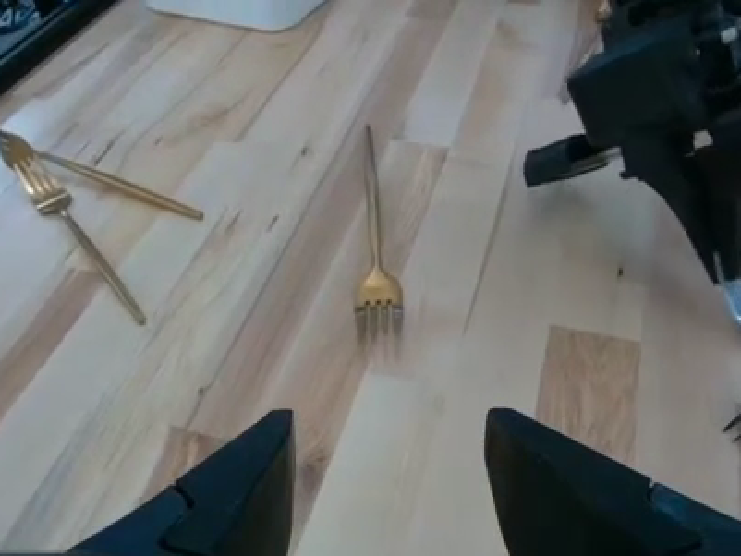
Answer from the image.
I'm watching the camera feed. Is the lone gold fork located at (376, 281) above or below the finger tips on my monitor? Above.
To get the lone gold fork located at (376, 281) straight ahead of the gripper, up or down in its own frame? Down.
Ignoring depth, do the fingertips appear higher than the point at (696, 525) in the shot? Yes.
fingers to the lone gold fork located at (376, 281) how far Roughly 24.8 centimetres.
